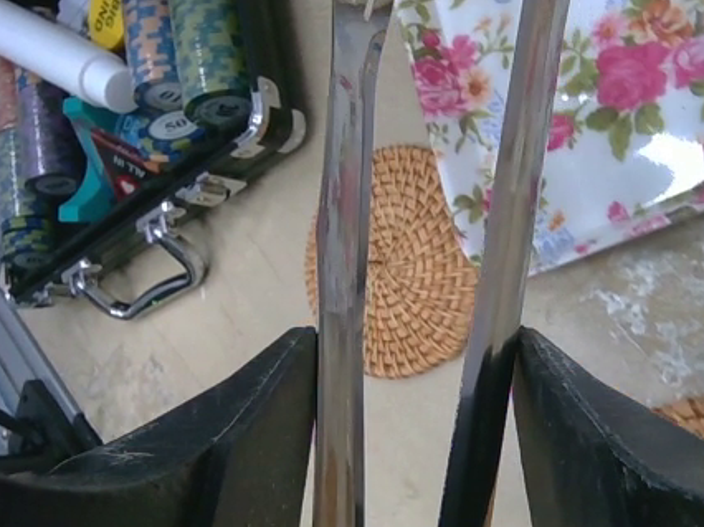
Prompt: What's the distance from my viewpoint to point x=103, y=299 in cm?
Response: about 41.9cm

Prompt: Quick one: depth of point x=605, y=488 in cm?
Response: about 7.3cm

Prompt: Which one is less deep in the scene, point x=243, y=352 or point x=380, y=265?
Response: point x=380, y=265

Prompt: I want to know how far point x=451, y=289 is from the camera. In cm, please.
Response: about 24.8cm

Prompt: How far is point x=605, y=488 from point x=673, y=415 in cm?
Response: about 13.4cm

